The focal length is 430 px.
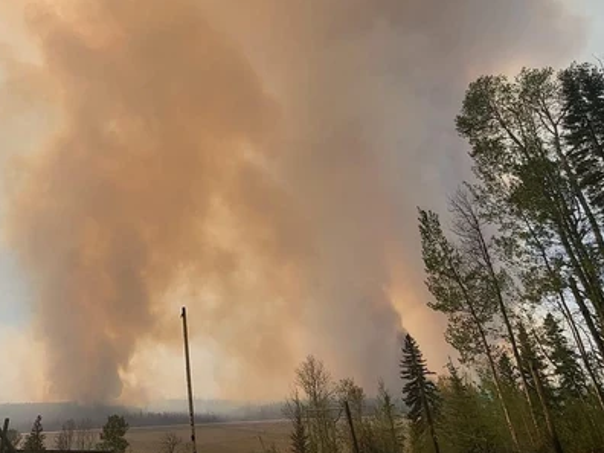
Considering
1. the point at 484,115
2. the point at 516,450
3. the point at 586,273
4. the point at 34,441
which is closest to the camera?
the point at 586,273

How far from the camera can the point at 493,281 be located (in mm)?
17554

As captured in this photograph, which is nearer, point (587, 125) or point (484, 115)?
point (484, 115)

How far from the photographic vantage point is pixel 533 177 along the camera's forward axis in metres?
14.6

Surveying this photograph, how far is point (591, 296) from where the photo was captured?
1372cm

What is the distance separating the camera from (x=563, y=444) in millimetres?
23048

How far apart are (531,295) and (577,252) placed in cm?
211

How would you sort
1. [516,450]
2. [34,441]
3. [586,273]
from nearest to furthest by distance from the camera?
1. [586,273]
2. [516,450]
3. [34,441]

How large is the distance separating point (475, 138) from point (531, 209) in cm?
489

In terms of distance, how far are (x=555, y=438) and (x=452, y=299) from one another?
6.83 meters

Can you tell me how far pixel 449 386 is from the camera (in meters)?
45.3

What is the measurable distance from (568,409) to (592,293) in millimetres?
16464

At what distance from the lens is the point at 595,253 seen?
52.4 ft

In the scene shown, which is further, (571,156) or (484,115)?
(571,156)

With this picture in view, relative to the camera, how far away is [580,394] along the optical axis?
31.9 meters

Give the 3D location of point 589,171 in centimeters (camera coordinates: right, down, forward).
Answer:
(1635, -319, 2611)

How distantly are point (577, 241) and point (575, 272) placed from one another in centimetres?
128

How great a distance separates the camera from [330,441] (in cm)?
4165

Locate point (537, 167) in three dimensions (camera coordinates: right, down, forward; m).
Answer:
(7.63, -1.97, 14.74)

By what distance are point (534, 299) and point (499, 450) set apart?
14976 millimetres

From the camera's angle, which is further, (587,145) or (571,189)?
(587,145)

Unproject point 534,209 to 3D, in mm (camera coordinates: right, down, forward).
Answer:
(7512, -566, 14720)

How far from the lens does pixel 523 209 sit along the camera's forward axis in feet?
51.1
